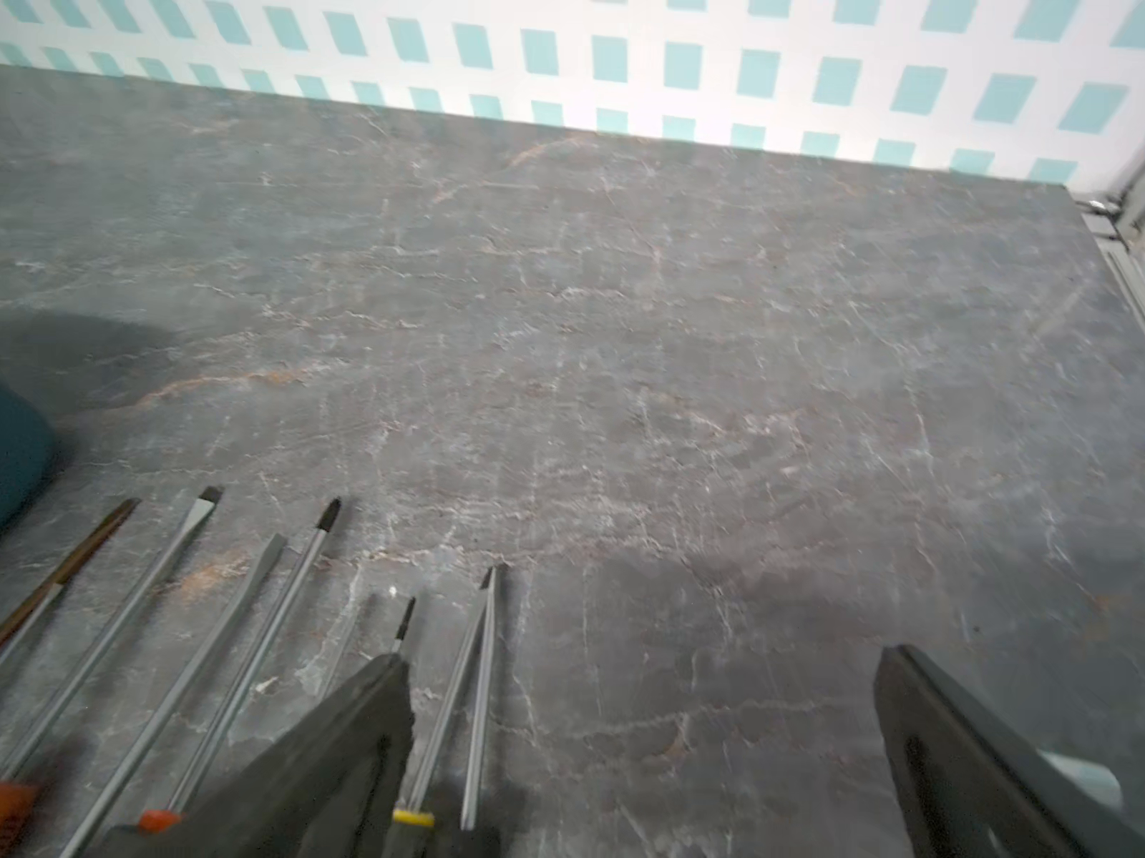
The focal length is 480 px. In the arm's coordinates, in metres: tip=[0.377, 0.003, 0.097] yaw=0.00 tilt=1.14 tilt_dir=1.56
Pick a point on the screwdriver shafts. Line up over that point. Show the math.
Screwdriver shafts: pixel (264, 648)
Spot straight below the gripper: (653, 752)
Gap right in the image: about -0.138 m
Gap up in the image: about 0.026 m
Image right, in the arm's axes = (cos(yaw), sin(yaw)) = (cos(0.00), sin(0.00)) = (1.000, 0.000)
Image up, in the arm's axes = (-sin(yaw), cos(yaw)) = (0.000, 1.000)
Move = gap right * image right + gap up * image up = -0.138 * (1.000, 0.000) + 0.026 * (0.000, 1.000) = (-0.138, 0.026) m
New position = tip + move = (0.377, 0.003) + (-0.138, 0.026) = (0.239, 0.029) m
Length of the move = sqrt((-0.138)^2 + 0.026^2) = 0.140 m
Lined up already (within 0.02 m)? 0.140 >= 0.02, so no
